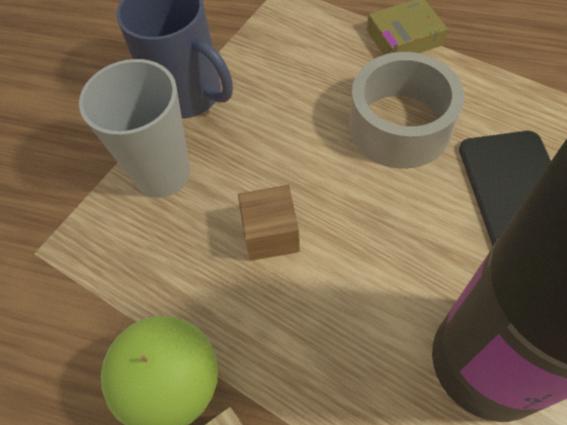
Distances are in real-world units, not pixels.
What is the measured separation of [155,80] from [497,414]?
354 mm

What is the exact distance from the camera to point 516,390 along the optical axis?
305 millimetres

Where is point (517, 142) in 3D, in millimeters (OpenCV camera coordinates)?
(212, -63, 488)

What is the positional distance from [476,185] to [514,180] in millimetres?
34

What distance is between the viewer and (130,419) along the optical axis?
342 millimetres

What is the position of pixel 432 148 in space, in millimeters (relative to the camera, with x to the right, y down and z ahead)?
(130, -56, 470)

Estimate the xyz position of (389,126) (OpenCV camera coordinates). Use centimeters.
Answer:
(8.9, -7.2, 45.4)

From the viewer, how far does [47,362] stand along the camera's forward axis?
41.9cm

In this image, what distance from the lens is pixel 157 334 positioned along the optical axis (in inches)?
13.90

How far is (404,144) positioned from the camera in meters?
0.458

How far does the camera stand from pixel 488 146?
487mm

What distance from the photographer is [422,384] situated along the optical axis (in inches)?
15.60

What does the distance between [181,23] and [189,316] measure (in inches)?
11.04

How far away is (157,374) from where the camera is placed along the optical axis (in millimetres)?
338

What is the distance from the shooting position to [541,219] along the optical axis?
0.697 feet
